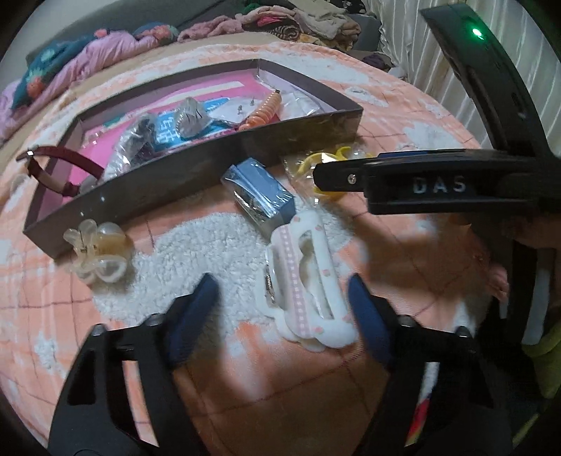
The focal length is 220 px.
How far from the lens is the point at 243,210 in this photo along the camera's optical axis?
14.5 centimetres

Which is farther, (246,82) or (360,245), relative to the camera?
(246,82)

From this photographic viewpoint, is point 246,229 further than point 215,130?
No

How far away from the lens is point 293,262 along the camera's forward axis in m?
0.102

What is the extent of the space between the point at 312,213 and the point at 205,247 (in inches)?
2.63

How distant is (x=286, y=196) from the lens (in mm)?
119

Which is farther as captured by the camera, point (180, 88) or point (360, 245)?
point (180, 88)

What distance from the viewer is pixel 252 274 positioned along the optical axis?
0.387ft

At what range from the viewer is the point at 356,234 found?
0.458 feet

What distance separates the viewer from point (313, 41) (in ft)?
3.846

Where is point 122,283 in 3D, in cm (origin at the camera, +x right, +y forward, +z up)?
(-9.8, 10.4, -3.7)

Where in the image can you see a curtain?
[414,46]

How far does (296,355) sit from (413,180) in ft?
0.317

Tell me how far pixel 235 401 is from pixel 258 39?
1165mm

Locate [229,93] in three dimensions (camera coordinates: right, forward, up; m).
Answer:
(-0.069, 0.249, 0.175)

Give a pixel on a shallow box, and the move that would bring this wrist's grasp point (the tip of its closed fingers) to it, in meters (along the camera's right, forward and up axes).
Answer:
(196, 177), offset (-0.055, 0.004, 0.065)

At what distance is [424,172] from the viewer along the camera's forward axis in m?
0.069

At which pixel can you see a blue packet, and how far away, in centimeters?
(261, 196), 11.9 centimeters

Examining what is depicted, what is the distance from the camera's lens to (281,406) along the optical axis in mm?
77

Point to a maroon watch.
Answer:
(52, 168)

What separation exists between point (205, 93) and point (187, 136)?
4.99 inches
